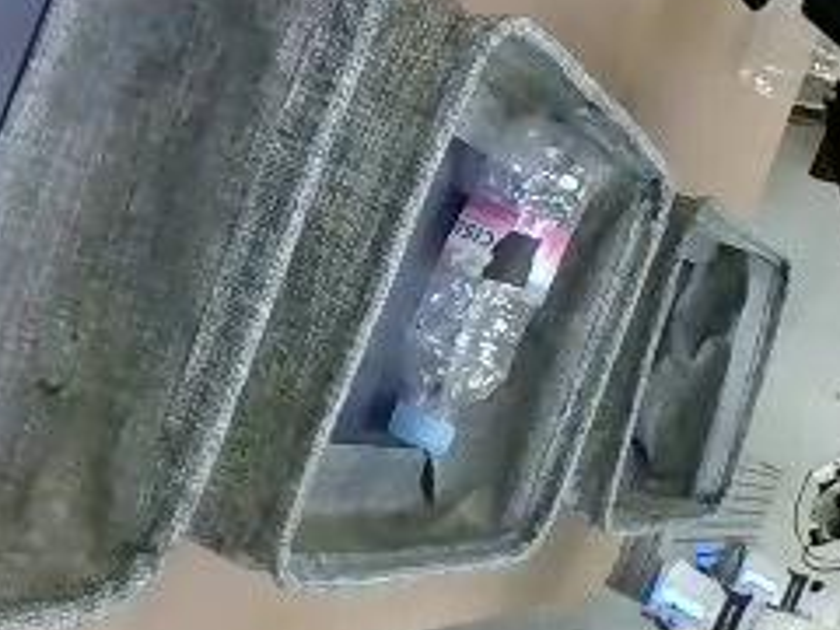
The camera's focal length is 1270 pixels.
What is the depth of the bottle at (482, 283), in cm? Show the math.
Physical span ≈ 5.0 cm
Opposite edges: (439, 265), (536, 306)
Apparent span = √((536 - 439)² + (306 - 265)²) = 105 px
Distance from the camera = focal length × physical span / apparent span = 1270 × 5.0 / 105 = 60.5 cm
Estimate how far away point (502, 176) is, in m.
0.59
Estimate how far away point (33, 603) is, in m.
0.32
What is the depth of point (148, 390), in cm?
35.7
